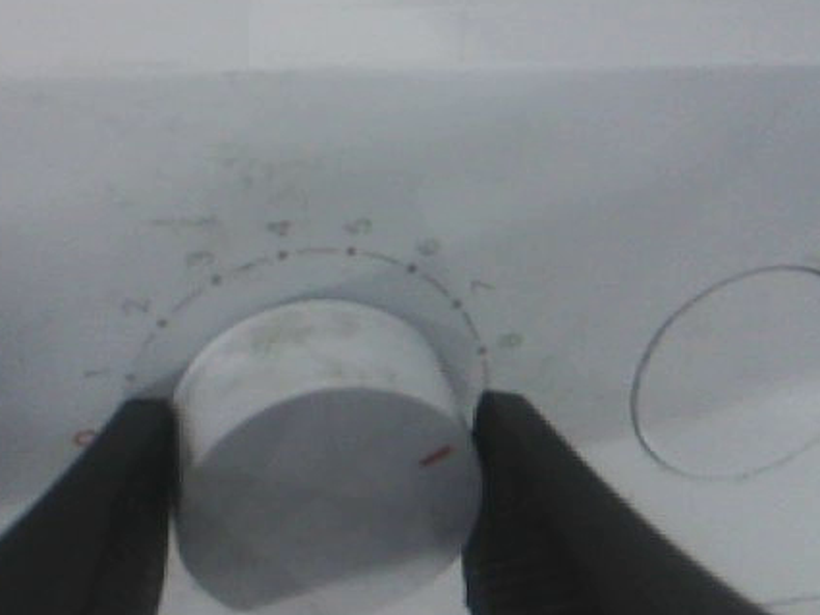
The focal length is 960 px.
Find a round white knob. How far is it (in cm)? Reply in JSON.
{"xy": [321, 450], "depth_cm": 10.5}
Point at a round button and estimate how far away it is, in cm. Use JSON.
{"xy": [749, 371], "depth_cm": 13.5}
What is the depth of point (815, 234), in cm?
12.7
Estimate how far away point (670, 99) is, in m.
0.12
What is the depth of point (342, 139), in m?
0.11
